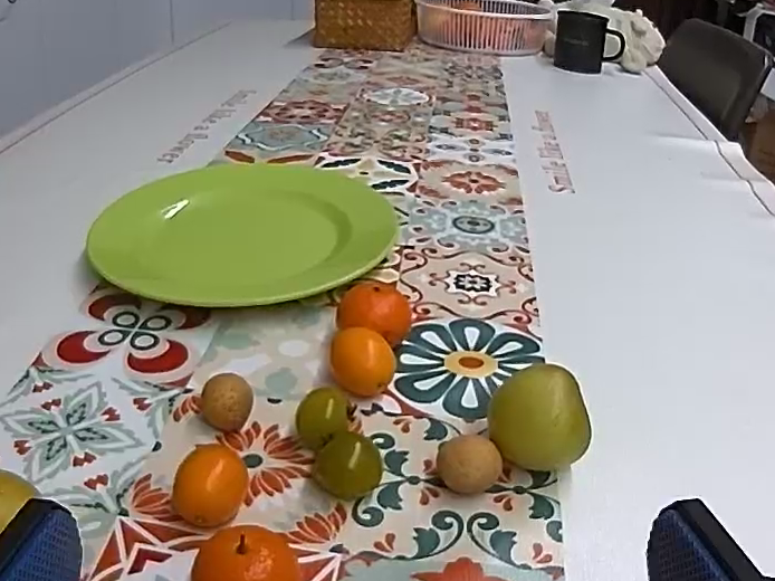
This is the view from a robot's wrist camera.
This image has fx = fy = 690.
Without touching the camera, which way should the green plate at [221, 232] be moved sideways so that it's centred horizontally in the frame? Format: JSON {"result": "right"}
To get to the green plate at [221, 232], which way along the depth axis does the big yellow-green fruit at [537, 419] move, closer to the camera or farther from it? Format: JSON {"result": "farther"}
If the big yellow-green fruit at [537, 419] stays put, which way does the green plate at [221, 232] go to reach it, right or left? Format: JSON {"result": "right"}
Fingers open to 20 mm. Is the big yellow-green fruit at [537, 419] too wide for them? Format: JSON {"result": true}
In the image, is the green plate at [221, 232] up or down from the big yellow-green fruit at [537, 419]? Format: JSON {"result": "up"}
